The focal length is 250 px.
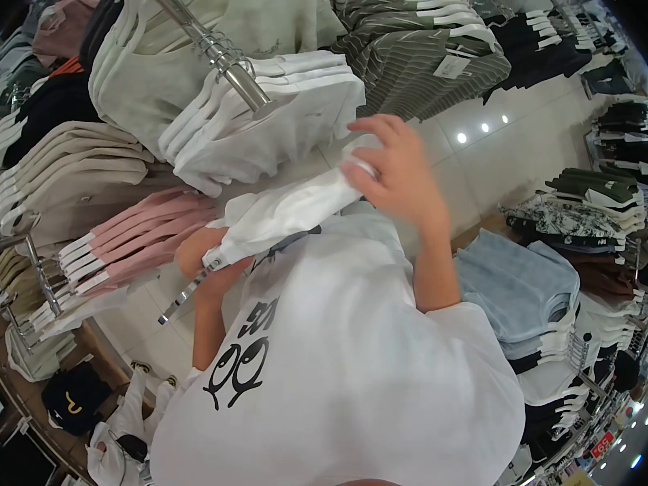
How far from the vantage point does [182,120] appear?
0.398 meters

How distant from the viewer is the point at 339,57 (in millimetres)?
425

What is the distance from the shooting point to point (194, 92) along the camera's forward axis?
16.92 inches

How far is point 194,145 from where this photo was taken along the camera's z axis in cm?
42.0

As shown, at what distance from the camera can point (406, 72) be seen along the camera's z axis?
1.831 feet

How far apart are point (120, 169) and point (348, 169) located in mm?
586

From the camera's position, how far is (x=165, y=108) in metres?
0.481

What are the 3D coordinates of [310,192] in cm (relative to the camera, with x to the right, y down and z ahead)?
(-1.5, -5.8, 28.5)

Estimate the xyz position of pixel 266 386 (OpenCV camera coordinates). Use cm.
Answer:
(-4.8, 11.9, 18.0)

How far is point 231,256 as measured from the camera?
0.256 meters

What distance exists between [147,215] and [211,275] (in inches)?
15.36

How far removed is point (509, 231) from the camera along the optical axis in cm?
116.0

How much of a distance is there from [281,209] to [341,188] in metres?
0.074

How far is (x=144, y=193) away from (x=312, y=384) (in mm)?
785

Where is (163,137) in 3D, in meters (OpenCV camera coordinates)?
(-0.342, -0.234, 0.424)

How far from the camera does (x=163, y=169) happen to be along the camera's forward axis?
730 millimetres
